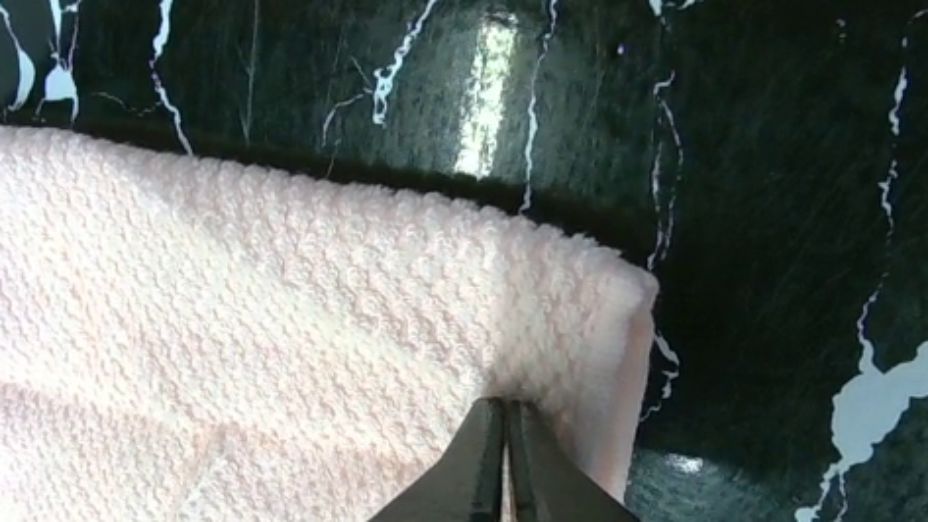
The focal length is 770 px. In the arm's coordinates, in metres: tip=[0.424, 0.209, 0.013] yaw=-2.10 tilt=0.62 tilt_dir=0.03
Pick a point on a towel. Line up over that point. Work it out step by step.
Towel: at (142, 348)
Where the gripper would land: (510, 411)
Offset right in the picture ≈ -0.086 m
Offset up in the picture ≈ 0.004 m
Picture right, in the arm's axes = (cos(yaw), sin(yaw)) = (cos(-2.10), sin(-2.10)) = (-0.505, -0.863)
Picture up, in the arm's axes = (-sin(yaw), cos(yaw)) = (0.863, -0.505)
Move = offset right · picture right + offset up · picture up = -0.086 · (-0.505, -0.863) + 0.004 · (0.863, -0.505) = (0.047, 0.072) m
Target = tip + move = (0.424, 0.209) + (0.047, 0.072) = (0.471, 0.281) m
Distance to move = √(0.047² + 0.072²) = 0.086 m
Lined up before moving (within 0.02 m)? 0.086 ≥ 0.02, so no
